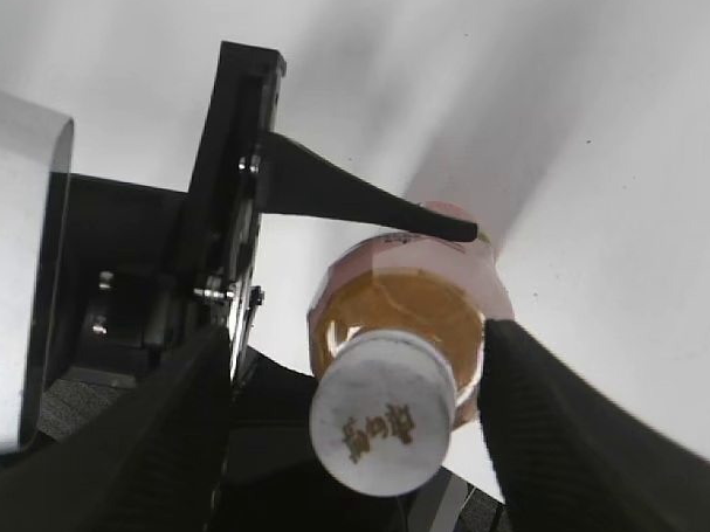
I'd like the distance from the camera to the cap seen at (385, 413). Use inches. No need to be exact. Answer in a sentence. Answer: The camera sees the cap seen at (385, 413) at a depth of 5 in.
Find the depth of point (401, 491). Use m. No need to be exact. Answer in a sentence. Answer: Along the camera's viewing axis, point (401, 491) is 0.12 m out.
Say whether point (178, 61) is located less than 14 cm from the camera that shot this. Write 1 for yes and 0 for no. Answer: 0
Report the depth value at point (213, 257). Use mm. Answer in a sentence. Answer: Measured from the camera, point (213, 257) is 174 mm away.
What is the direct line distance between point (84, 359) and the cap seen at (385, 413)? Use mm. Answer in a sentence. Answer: The cap seen at (385, 413) lies at a distance from point (84, 359) of about 106 mm.
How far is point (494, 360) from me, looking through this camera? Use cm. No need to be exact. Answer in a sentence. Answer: The z-distance from the camera to point (494, 360) is 11 cm.
